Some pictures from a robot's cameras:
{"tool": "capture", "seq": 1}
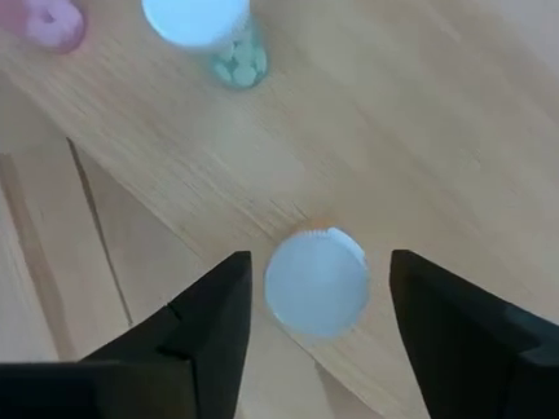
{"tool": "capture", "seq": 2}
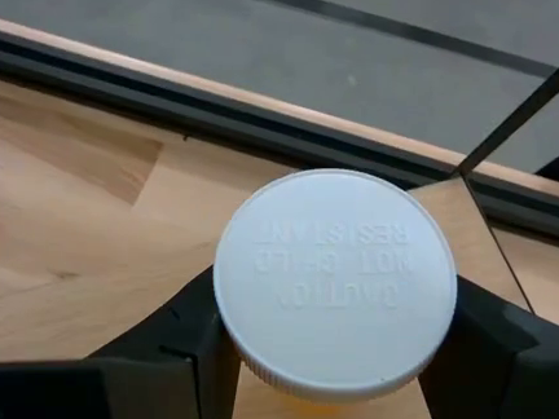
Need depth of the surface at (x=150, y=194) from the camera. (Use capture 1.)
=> roughly 0.169 m
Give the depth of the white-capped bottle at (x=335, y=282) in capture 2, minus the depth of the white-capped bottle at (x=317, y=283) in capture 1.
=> -0.031 m
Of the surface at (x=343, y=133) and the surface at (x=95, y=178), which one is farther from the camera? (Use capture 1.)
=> the surface at (x=95, y=178)
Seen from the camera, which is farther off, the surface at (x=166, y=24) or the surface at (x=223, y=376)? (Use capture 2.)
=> the surface at (x=166, y=24)
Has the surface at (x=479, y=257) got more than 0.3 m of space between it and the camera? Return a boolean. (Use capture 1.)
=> false
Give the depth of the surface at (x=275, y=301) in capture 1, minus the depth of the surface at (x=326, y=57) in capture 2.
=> -1.314 m
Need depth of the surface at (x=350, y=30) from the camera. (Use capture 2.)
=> roughly 1.478 m
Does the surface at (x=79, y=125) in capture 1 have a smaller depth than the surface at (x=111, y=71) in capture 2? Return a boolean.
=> true
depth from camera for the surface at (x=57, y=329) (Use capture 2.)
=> roughly 0.148 m
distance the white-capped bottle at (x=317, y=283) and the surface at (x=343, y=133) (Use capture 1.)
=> roughly 0.075 m
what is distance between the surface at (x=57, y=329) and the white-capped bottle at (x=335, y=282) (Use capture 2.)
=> roughly 0.119 m
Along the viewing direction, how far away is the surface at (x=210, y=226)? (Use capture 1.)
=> roughly 0.167 m
